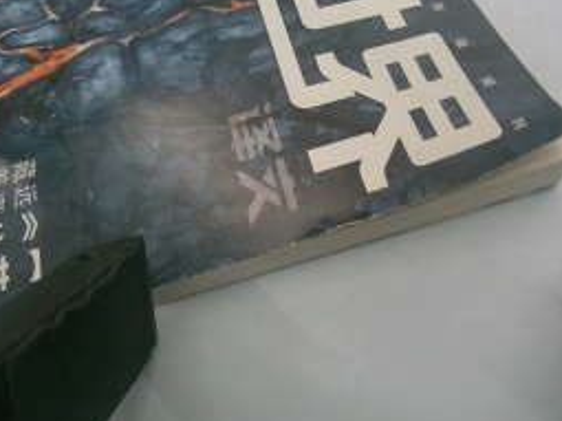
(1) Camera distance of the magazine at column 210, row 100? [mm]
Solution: 118 mm
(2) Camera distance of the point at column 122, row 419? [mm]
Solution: 93 mm
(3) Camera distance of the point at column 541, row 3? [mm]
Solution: 130 mm
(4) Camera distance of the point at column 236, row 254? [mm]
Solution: 104 mm
